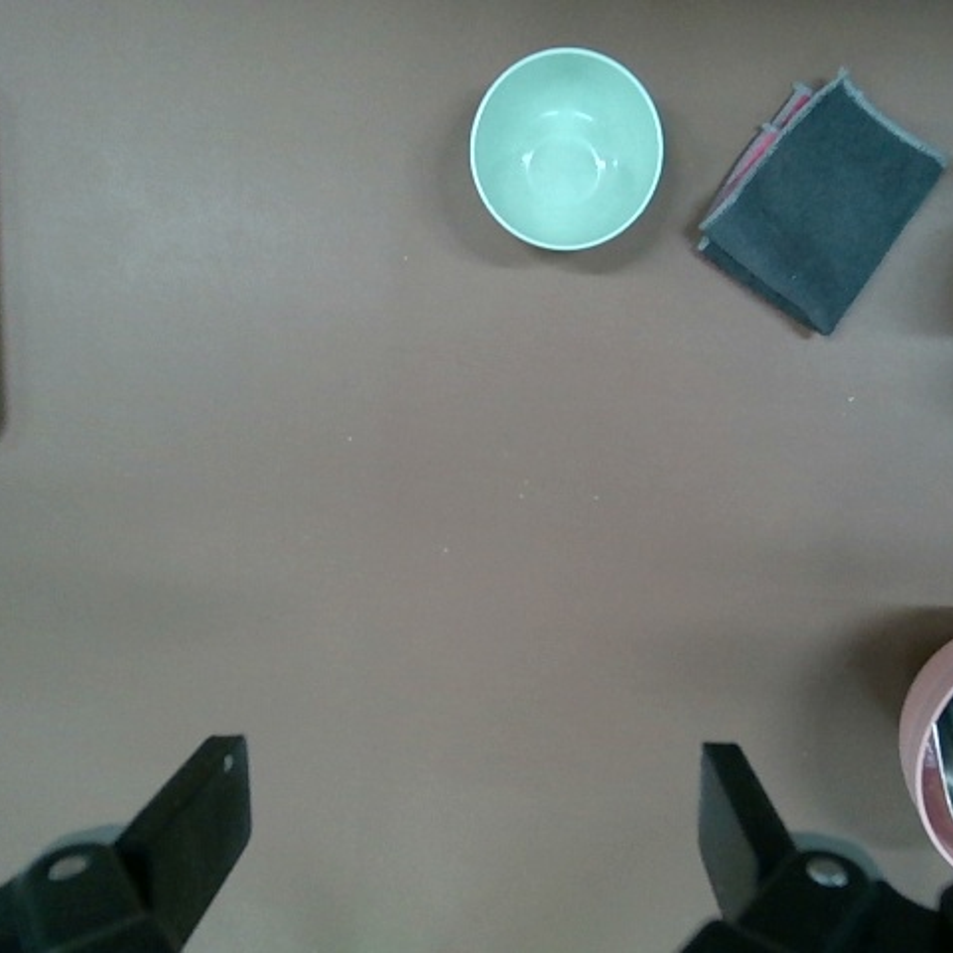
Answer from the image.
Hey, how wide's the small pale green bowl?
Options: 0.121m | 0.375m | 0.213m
0.121m
